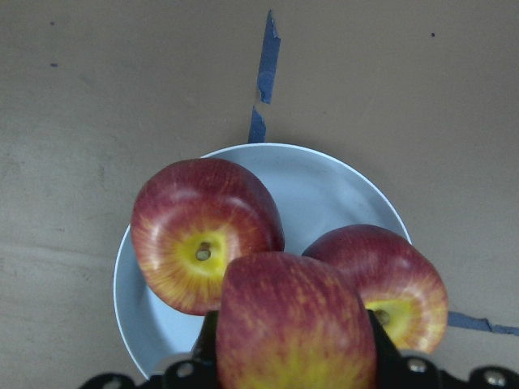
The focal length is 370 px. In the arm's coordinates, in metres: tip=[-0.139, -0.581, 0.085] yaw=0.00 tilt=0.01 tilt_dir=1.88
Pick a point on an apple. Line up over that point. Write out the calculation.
Apple: at (204, 214)
Where the gripper would land: (281, 274)
Offset right in the image ~ -0.036 m
Offset up in the image ~ 0.050 m
Image right, in the arm's axes = (cos(yaw), sin(yaw)) = (cos(0.00), sin(0.00)) = (1.000, 0.000)
Image up, in the arm's axes = (-sin(yaw), cos(yaw)) = (0.000, 1.000)
Move = offset right * image right + offset up * image up = -0.036 * (1.000, 0.000) + 0.050 * (0.000, 1.000) = (-0.036, 0.050) m
New position = tip + move = (-0.139, -0.581) + (-0.036, 0.050) = (-0.175, -0.531) m
Distance to move = sqrt((-0.036)**2 + 0.050**2) = 0.062 m
Lined up to begin with (within 0.02 m)? 0.062 >= 0.02, so no
